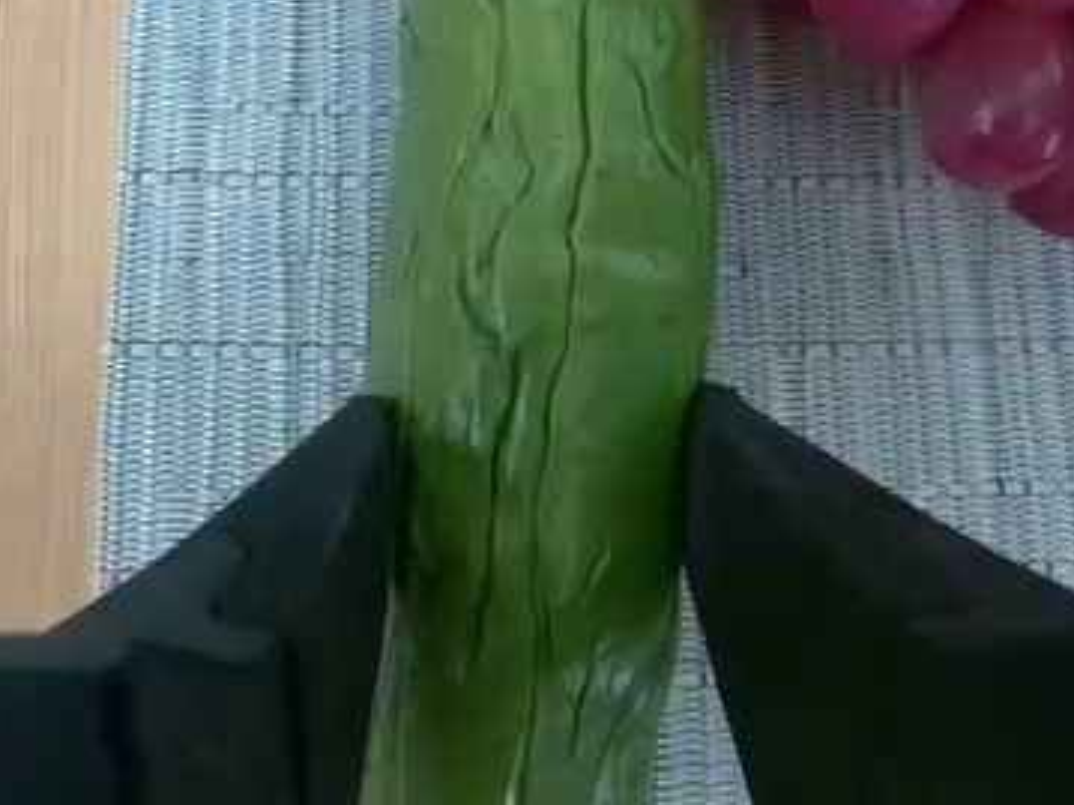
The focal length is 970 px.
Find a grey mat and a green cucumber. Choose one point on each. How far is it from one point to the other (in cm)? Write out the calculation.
Grey mat: at (213, 178), depth ~ 13.8 cm
Green cucumber: at (545, 178), depth ~ 9.9 cm
Gap across the image ~ 4.3 cm
Depth gap = 13.8 - 9.9 = 3.9 cm
Distance = sqrt(gap across the image**2 + depth gap**2) = sqrt(4.3**2 + 3.9**2) = 5.8 cm
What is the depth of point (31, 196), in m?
0.137
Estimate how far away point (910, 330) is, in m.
0.134
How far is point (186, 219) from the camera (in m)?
0.136
